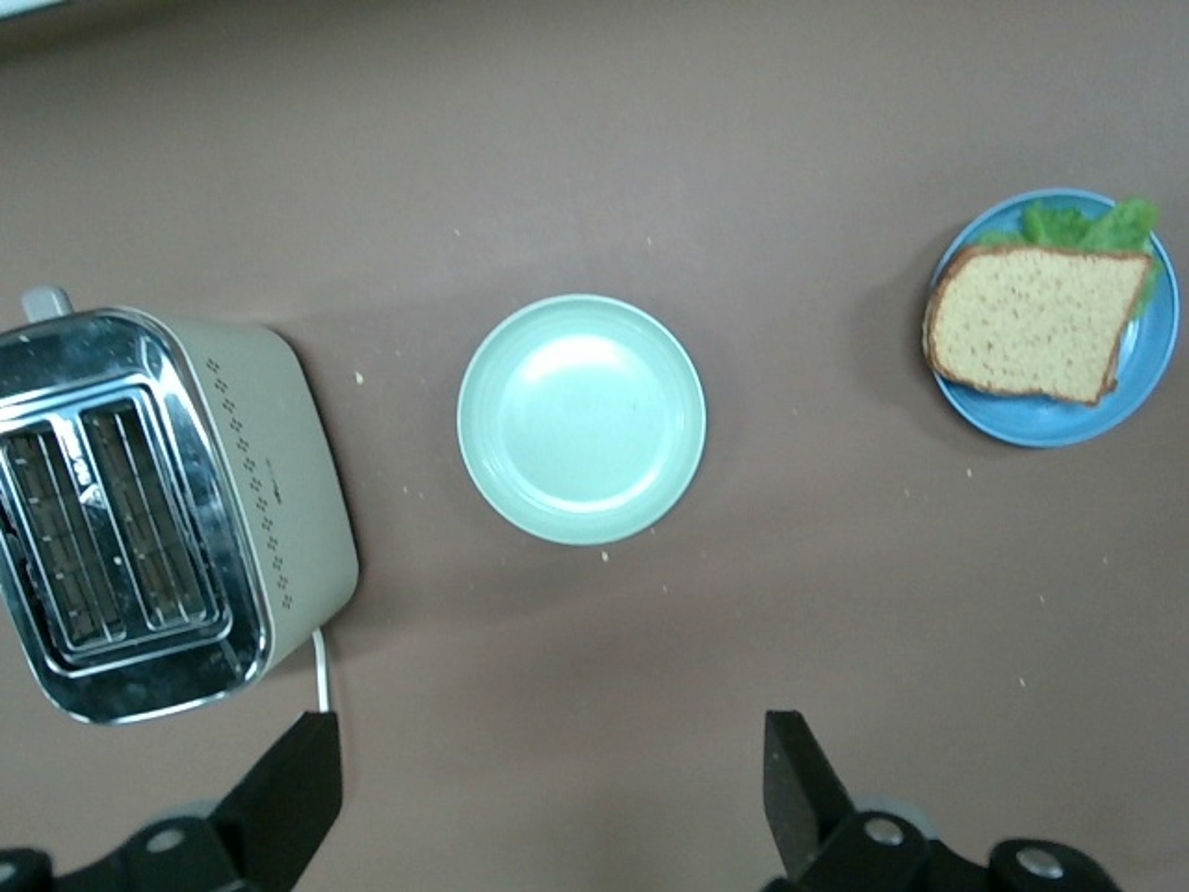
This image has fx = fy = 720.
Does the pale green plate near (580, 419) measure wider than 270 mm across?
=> no
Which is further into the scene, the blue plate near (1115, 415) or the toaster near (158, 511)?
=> blue plate
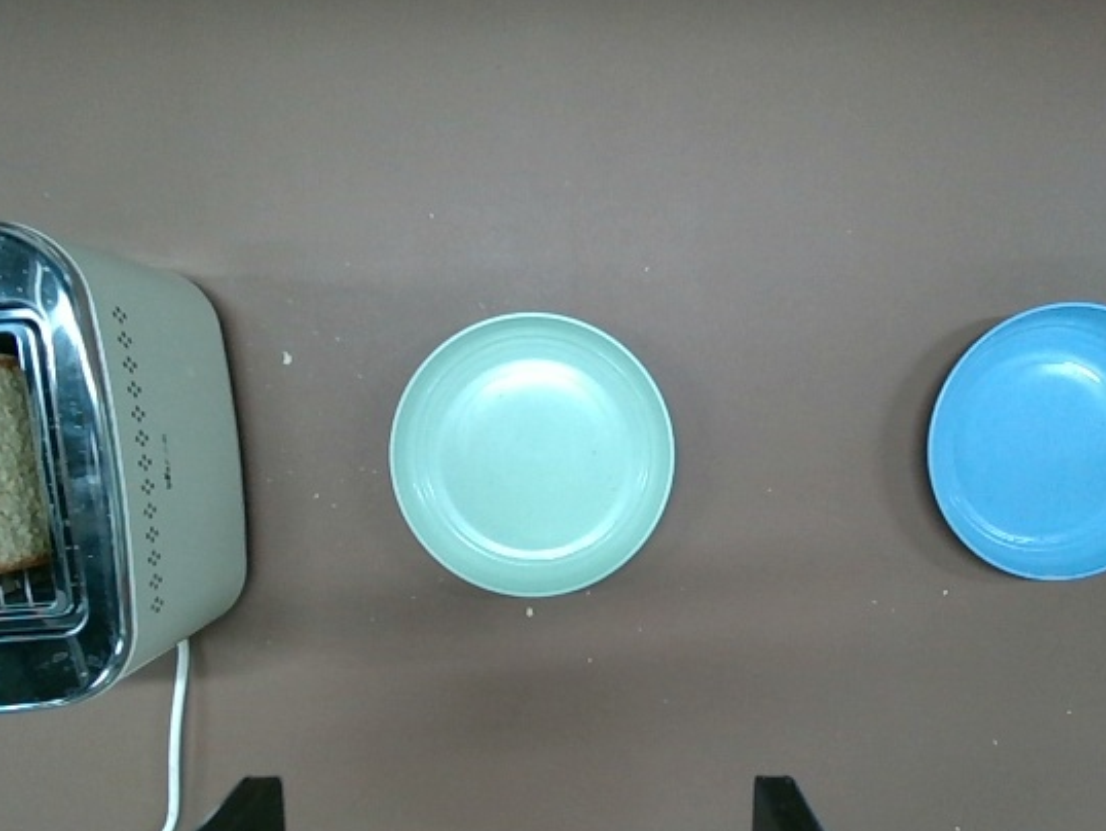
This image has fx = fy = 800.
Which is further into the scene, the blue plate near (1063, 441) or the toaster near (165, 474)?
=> blue plate
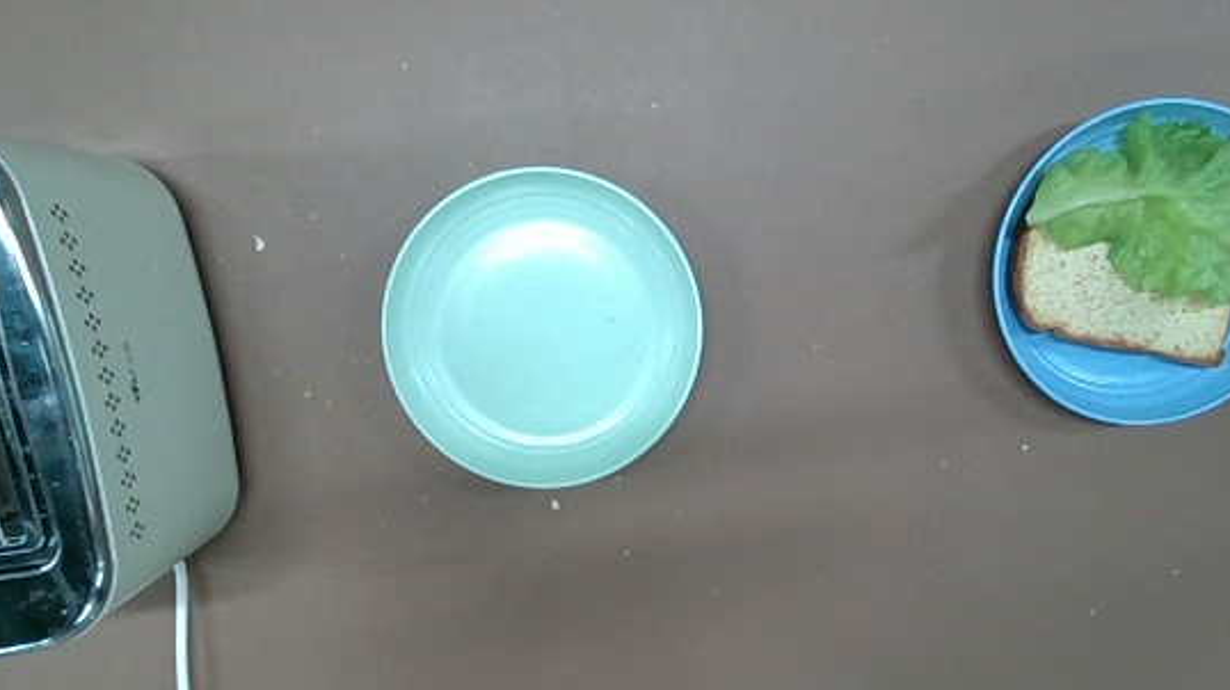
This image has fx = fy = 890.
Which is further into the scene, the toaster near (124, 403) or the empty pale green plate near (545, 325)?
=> empty pale green plate
